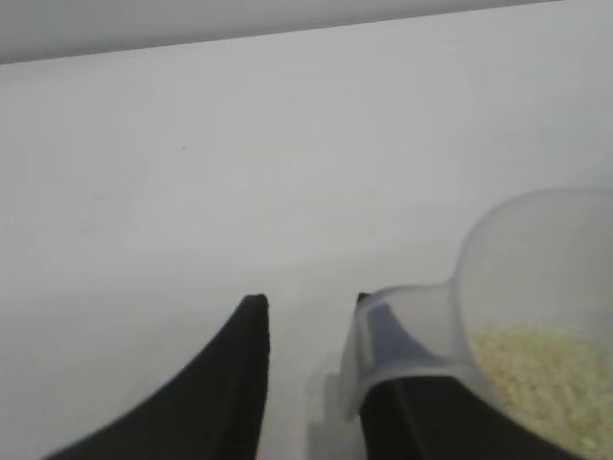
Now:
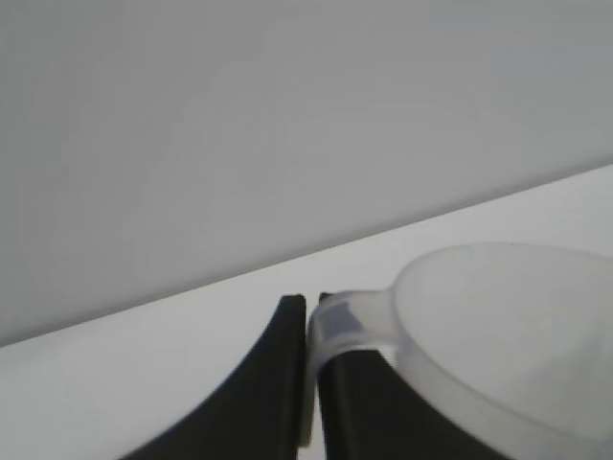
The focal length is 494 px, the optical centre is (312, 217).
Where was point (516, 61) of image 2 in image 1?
out of view
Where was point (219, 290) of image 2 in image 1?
[271, 44]
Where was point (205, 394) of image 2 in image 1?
[245, 134]
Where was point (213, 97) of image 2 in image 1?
out of view
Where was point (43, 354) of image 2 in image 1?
[65, 74]
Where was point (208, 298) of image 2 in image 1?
[257, 49]
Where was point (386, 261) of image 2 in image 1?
[478, 40]
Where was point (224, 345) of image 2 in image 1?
[272, 94]
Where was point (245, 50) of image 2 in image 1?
out of view
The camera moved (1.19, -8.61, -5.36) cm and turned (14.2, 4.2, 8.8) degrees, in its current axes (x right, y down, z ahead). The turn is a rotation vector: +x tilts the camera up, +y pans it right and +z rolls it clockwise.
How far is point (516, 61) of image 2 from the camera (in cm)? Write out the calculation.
Same point in image 1: out of view, so can't triangulate
Depth ≈ 42.8 cm
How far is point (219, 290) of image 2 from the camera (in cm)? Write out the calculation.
Same point in image 1: (271, 44)
Lens distortion: small
Corrected for the turn = (271, 44) rotated by (-14.2, -4.2, -8.8) degrees = (221, 182)
Shift in y = 182 − 290 = -108 px
Pixels from centre = 182 − 217 = -35 px
Depth = (focal length × move down − pixels from centre × move ahead) / shift = (494 × (-8.61) − (-35) × (-5.36)) / (-108) = (-4253.34 − 187.6) / (-108) = -4440.94 / (-108) = 41.1 cm
